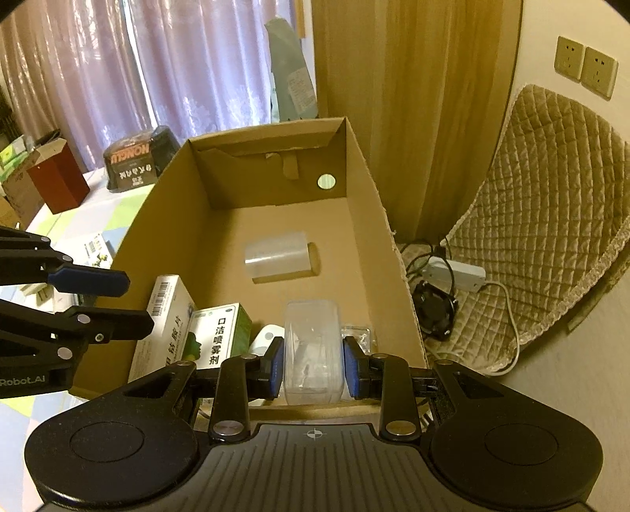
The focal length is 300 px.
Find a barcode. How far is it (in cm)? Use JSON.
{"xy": [157, 307], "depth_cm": 23.2}
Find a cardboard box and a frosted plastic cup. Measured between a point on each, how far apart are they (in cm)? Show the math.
Cardboard box: pixel (390, 252), depth ≈ 19.1 cm
Frosted plastic cup: pixel (278, 258), depth ≈ 32.3 cm
Offset in the image plane ≈ 9.0 cm
Depth offset = 32.3 - 19.1 = 13.2 cm
Straight-line distance = sqrt(offset in the image plane^2 + depth offset^2) = sqrt(9.0^2 + 13.2^2) = 16.0 cm
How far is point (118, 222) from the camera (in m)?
0.44
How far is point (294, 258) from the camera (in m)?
0.32
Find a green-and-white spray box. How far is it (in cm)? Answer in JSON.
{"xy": [219, 335], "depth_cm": 24.6}
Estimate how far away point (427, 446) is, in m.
0.05
